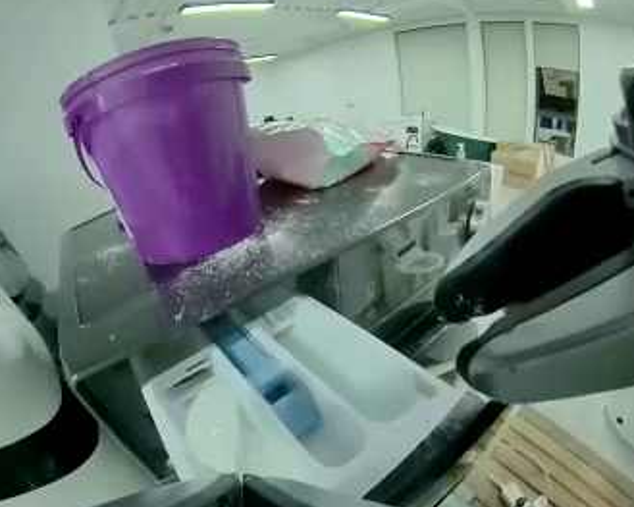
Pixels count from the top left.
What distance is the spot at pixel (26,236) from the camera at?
About 92.5 centimetres
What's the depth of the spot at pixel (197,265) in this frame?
About 22.8 centimetres
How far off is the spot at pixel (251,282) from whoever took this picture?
About 19.3 centimetres
